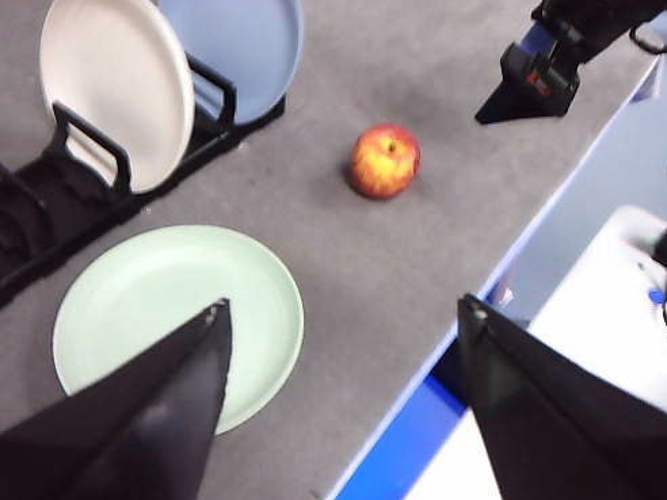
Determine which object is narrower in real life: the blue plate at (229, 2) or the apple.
The apple.
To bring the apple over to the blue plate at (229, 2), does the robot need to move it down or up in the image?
Up.
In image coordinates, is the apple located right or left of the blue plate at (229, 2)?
Right.
